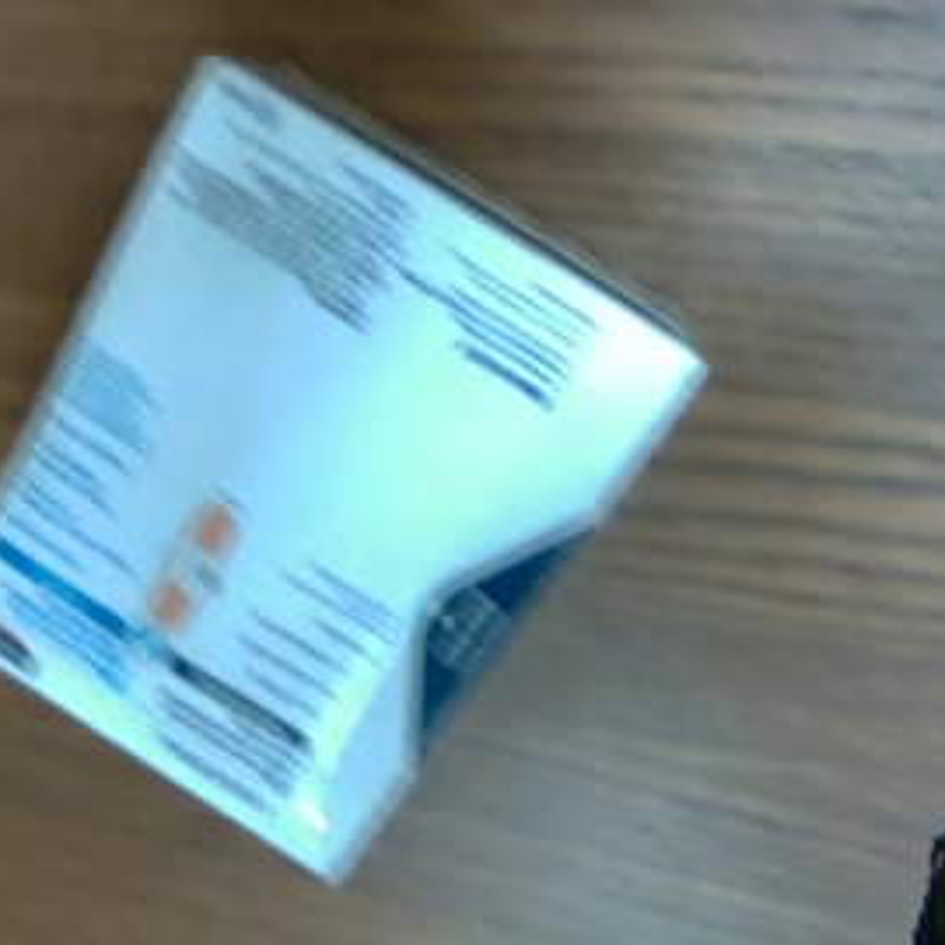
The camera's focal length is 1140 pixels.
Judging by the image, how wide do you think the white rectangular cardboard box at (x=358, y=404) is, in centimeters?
My estimate is 8.1 centimeters.
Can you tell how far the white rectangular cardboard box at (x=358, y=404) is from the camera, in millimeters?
That's 168 millimeters.
